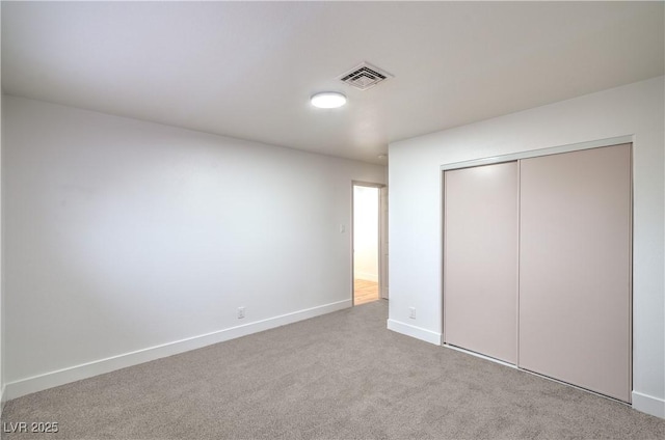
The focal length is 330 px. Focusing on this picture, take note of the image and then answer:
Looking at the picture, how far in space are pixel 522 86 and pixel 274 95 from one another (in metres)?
1.90

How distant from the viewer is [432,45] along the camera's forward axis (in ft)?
6.23

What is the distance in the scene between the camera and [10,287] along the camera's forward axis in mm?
2645

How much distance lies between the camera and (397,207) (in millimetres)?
4188

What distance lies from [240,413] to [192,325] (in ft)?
5.07

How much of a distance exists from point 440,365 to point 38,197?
387 centimetres

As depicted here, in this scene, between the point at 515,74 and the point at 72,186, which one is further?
the point at 72,186

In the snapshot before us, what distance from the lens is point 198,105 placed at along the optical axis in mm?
2871

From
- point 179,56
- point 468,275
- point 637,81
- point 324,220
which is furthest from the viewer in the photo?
point 324,220

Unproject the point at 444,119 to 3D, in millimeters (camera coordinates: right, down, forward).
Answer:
(1115, -1001, 3299)

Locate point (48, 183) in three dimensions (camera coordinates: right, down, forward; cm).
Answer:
(-241, -31, 281)

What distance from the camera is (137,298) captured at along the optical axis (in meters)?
3.27

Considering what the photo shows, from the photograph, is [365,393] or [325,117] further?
[325,117]

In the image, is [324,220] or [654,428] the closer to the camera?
[654,428]

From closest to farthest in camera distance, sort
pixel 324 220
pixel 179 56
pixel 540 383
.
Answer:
pixel 179 56, pixel 540 383, pixel 324 220

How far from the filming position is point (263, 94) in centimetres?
263

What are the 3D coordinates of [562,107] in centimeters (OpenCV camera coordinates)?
(195, -96, 281)

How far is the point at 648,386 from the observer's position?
2391mm

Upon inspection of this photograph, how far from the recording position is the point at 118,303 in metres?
3.16

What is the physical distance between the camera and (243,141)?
4.12 m

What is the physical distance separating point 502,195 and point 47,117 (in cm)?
418

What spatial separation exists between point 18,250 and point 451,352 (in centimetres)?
410

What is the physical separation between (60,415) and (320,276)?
10.5 ft
